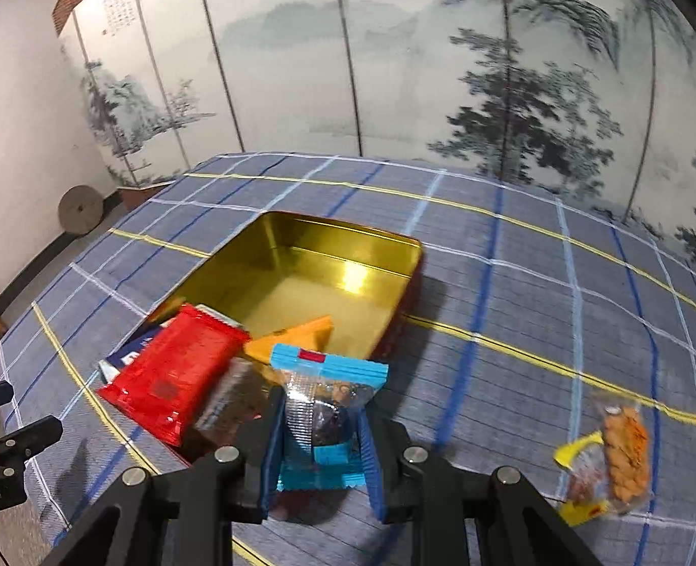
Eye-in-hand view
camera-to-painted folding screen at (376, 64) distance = 794 mm
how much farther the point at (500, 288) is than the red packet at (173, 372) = 113 mm
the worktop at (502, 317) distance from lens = 253 mm
